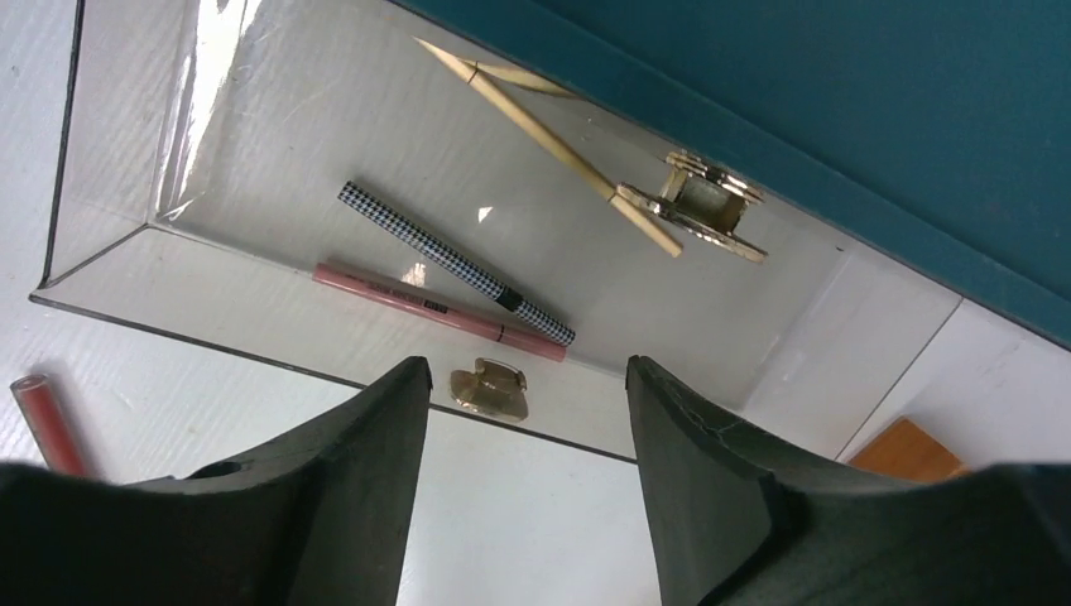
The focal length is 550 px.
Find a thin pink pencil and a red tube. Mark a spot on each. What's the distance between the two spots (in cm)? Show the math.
Thin pink pencil: pixel (373, 291), depth: about 25.6 cm
Red tube: pixel (32, 390), depth: about 24.6 cm
Gap across the image: about 16.0 cm
Depth gap = 25.6 - 24.6 = 1.0 cm
Distance = sqrt(gap across the image^2 + depth gap^2) = sqrt(16.0^2 + 1.0^2) = 16.0 cm
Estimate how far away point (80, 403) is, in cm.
26.2
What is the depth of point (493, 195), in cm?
25.3
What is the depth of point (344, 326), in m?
0.268
